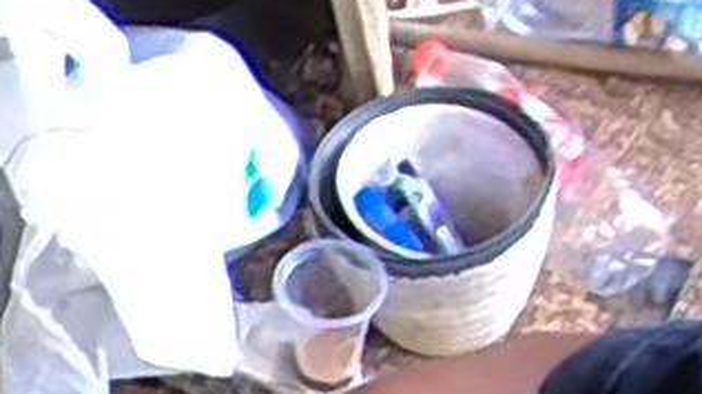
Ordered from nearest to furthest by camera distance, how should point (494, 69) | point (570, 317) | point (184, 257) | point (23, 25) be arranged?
point (23, 25) < point (184, 257) < point (570, 317) < point (494, 69)

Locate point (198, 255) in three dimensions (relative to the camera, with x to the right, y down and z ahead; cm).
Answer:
(-10.5, 4.0, 97.7)

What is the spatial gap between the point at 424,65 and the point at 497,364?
0.879 meters

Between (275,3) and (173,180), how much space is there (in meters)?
0.519

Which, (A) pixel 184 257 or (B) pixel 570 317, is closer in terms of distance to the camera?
(A) pixel 184 257

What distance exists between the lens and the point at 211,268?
0.980 m

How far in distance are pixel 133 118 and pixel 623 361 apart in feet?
1.964

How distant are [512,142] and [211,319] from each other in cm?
26.5

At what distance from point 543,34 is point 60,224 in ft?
1.995

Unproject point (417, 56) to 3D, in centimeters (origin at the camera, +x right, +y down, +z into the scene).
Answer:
(5.9, -12.7, 130.6)

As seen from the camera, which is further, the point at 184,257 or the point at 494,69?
the point at 494,69

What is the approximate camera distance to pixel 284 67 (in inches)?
54.20

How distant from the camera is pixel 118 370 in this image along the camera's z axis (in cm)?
97.9

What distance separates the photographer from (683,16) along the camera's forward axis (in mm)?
1278

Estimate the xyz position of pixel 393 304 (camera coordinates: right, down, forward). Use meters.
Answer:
(0.029, 0.075, 0.997)

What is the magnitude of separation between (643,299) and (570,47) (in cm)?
31.1

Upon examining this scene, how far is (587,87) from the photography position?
131.1 cm

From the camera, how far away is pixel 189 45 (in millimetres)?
1032

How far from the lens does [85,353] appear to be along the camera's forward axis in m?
0.972

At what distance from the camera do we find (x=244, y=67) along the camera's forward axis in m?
1.086

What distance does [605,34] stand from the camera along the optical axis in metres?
1.315

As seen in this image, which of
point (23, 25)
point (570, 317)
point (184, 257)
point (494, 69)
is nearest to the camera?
point (23, 25)
